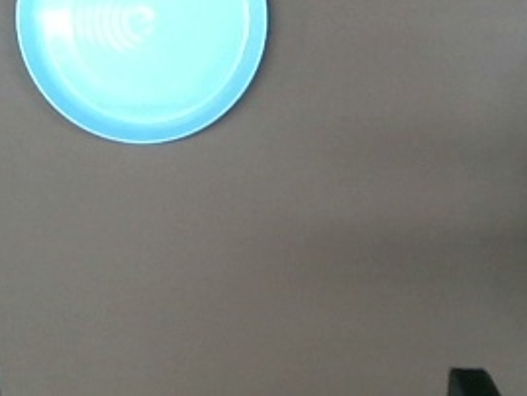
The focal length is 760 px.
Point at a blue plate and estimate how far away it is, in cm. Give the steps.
Location: (140, 2)
Edges: (16, 17), (265, 17)
Span in the image = 265 - 16 = 249 px
True span ≈ 18.5 cm
Depth = focal length * true span / span in the image = 760 * 18.5 / 249 = 56.5 cm
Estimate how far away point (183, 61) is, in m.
0.578
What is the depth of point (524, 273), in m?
0.612
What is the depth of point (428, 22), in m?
0.594
